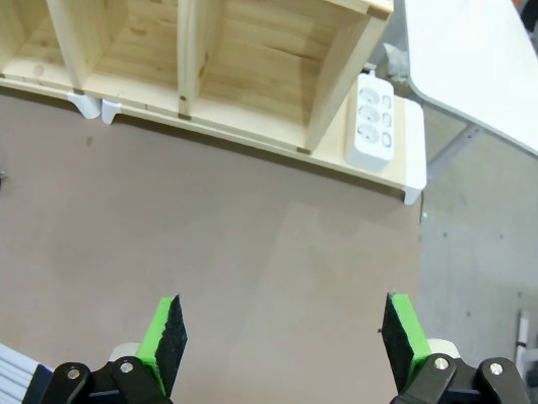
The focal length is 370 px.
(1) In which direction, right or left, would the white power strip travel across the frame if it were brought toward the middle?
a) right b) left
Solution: b
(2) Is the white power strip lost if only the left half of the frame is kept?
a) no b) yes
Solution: b
